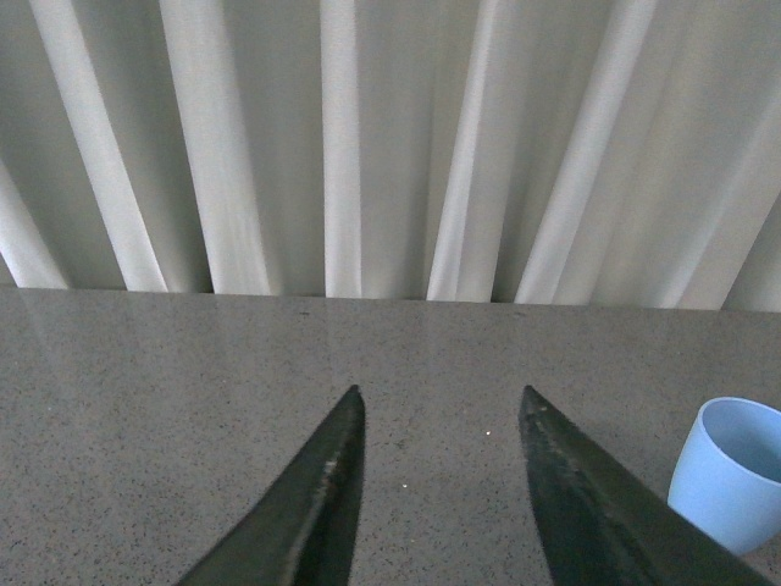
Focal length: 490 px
Which way and how far, horizontally and vertically, to line the fingers up with the cup (millimeters)? Digits only. Use signs: + is right and up.
[+209, -192]
By how much should the gripper move forward to bring its tips level with the cup (millimeters)? Digits only.
132
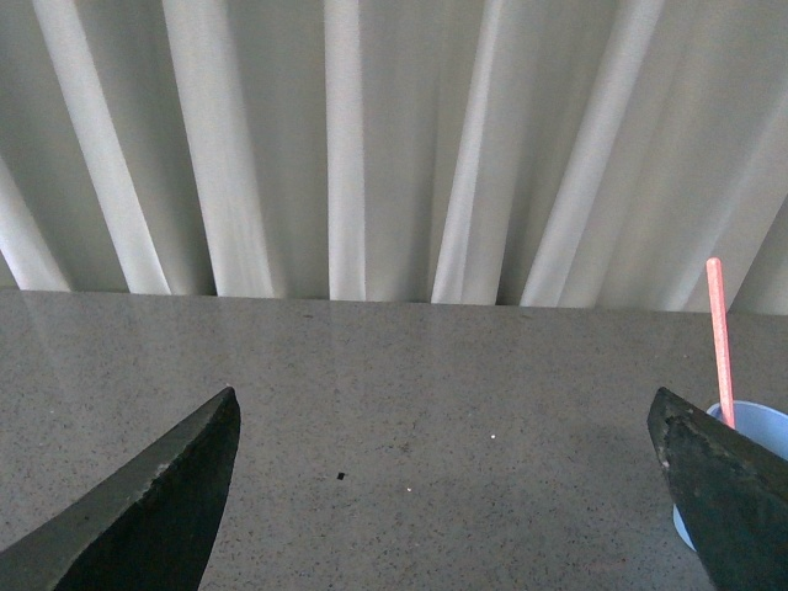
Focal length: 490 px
Which way and how far, horizontally and vertically, to line the fingers up with the cup (millimeters)? Digits only. Use signs: + is right and up.
[+253, -178]
By how much should the gripper move forward to bring its tips level with the cup (millimeters)? Digits only.
178
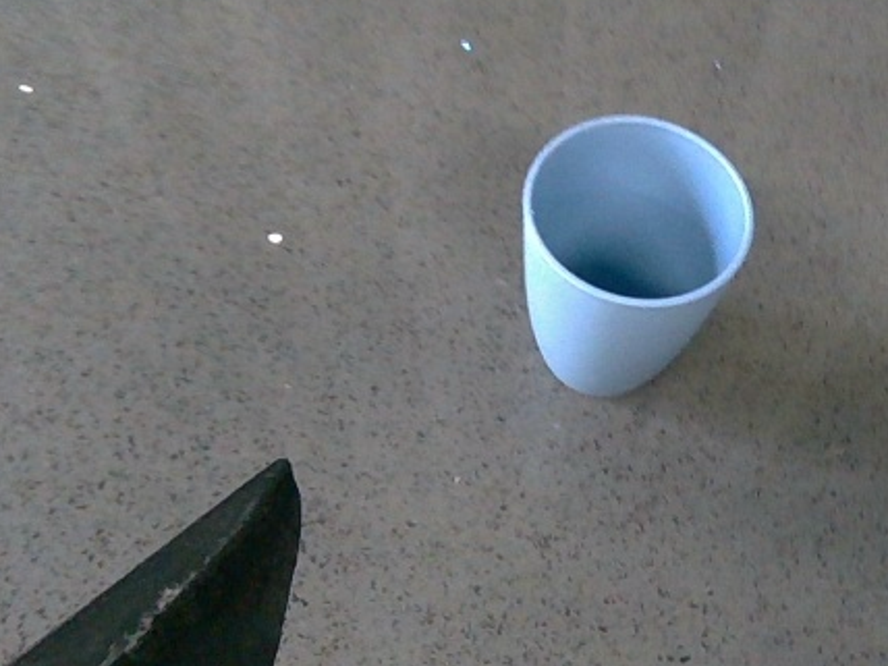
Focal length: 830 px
By how much should the gripper move forward to bring its tips level with the cup (millimeters)? Digits only.
228
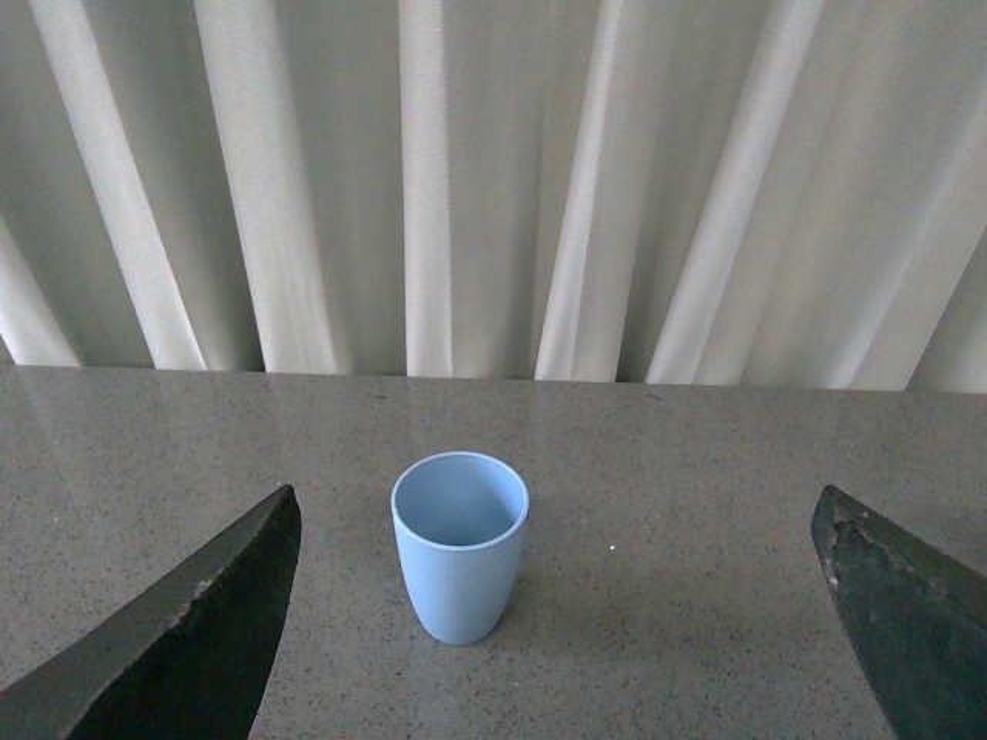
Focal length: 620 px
By how much should the gripper move forward to bring its tips level with the blue cup (millimeters)? Digits only.
227
